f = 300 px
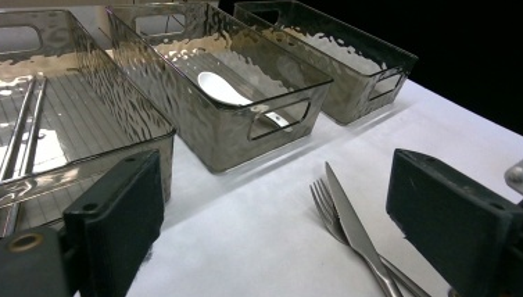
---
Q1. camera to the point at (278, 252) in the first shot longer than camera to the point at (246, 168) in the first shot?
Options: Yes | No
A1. No

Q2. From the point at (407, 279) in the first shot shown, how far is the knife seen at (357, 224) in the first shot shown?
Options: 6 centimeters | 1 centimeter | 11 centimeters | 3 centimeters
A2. 6 centimeters

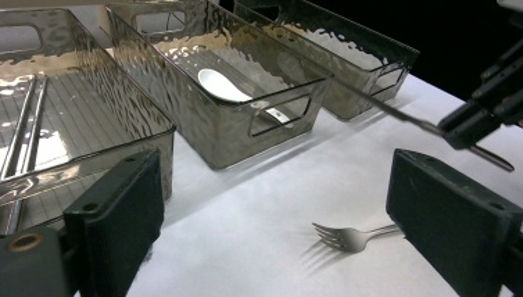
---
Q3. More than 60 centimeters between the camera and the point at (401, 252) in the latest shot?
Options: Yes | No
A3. No

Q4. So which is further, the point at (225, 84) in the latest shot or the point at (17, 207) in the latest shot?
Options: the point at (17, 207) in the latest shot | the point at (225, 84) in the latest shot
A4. the point at (225, 84) in the latest shot

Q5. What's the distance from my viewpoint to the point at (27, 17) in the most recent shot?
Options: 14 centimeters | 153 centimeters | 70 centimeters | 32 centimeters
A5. 32 centimeters

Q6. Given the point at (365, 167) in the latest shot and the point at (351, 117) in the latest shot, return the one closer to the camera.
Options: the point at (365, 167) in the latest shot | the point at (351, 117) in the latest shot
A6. the point at (365, 167) in the latest shot

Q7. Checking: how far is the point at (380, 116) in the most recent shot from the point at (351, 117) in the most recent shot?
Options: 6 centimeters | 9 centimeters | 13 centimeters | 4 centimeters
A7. 6 centimeters

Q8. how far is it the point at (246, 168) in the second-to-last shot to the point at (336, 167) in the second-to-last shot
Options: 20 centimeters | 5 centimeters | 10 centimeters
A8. 10 centimeters

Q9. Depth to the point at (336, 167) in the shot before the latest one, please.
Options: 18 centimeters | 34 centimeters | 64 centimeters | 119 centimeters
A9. 34 centimeters

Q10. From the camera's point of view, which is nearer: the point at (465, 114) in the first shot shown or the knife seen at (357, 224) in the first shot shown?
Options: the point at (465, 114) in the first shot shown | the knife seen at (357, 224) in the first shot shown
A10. the knife seen at (357, 224) in the first shot shown

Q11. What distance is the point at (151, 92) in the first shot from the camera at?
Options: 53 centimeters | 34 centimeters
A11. 34 centimeters

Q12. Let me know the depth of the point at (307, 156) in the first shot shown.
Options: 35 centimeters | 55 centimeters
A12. 35 centimeters

